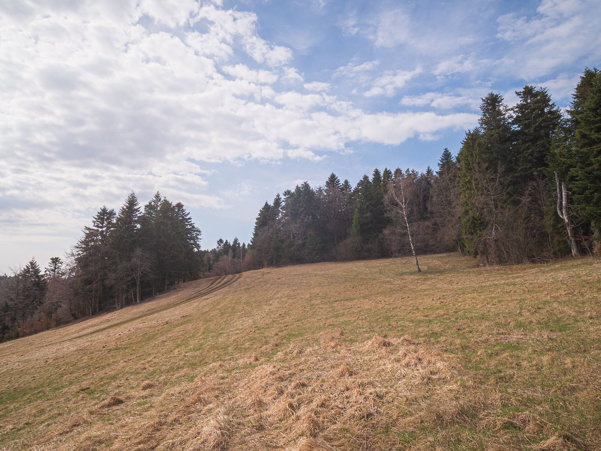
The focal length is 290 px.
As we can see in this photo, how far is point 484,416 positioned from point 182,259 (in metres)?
56.1

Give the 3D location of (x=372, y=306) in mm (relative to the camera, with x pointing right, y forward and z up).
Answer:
(3855, 16728, -4662)

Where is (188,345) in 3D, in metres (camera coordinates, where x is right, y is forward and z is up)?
(-5.95, 14.46, -6.31)

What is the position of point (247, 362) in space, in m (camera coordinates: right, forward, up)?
(-1.97, 10.07, -4.94)

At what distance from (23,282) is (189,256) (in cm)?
3122

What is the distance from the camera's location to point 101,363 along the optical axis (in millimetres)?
13575

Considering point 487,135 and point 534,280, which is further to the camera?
point 487,135

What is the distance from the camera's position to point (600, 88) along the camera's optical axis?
25303 mm

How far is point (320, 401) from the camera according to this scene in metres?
6.00

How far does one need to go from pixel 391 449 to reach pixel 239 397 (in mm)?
4145

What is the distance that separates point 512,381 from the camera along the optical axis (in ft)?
19.5

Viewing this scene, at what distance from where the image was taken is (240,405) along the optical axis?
6.58m

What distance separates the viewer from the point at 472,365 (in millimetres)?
6987

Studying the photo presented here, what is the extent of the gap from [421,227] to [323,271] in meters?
20.6

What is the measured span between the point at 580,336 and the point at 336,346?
6284 mm

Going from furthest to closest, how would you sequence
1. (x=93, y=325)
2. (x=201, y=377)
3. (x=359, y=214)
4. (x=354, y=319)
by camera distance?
(x=359, y=214) > (x=93, y=325) > (x=354, y=319) > (x=201, y=377)

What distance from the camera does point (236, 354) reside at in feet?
37.7

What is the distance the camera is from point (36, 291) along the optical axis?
5010cm

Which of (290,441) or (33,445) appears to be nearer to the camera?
(290,441)

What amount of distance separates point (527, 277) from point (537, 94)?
26.9 meters

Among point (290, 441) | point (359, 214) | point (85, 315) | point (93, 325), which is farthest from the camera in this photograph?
point (359, 214)

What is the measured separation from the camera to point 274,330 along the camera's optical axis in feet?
47.2

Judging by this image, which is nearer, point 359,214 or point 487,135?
point 487,135
